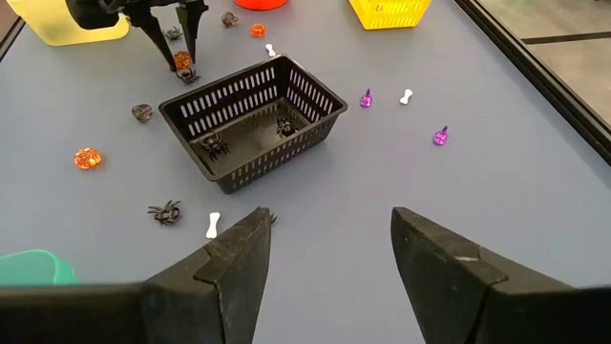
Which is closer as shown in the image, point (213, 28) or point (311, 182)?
point (311, 182)

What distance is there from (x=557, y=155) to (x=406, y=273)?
0.369m

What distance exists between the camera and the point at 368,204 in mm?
308

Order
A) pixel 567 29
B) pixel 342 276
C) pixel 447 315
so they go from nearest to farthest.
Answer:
pixel 447 315 < pixel 342 276 < pixel 567 29

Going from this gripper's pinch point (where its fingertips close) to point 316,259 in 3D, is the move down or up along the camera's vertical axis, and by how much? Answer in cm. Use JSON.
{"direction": "down", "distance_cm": 5.9}

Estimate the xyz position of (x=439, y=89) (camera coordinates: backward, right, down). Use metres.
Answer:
(-0.416, 0.183, -0.109)

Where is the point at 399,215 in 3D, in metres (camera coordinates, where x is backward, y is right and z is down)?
(-0.101, 0.031, 0.014)

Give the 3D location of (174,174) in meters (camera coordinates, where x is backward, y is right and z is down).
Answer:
(-0.319, -0.131, 0.003)

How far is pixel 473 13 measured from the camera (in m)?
0.531

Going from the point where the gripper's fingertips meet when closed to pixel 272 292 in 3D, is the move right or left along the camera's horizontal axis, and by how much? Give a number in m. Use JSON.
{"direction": "left", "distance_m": 0.035}

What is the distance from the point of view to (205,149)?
33.7 centimetres

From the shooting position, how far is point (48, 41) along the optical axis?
0.432 meters

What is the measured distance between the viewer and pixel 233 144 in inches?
13.55

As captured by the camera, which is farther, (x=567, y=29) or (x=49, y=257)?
(x=567, y=29)

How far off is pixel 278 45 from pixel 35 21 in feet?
1.049

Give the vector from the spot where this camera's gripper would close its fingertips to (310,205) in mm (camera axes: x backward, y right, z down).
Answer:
(-195, -3, 15)

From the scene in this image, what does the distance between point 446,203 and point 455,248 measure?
264 mm

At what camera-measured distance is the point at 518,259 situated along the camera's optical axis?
28.0 cm

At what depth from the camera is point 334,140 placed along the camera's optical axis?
0.355 meters

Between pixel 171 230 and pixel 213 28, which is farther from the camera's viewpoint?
pixel 213 28

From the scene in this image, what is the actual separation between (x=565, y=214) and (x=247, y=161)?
31.7cm

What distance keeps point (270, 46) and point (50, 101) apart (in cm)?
28.8

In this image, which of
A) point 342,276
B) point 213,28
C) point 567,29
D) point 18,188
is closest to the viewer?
point 342,276

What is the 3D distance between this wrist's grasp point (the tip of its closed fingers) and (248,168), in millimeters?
180

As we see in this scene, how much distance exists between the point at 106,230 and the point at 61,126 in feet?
0.525

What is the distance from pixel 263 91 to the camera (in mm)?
364

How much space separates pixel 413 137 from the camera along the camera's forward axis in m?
0.364
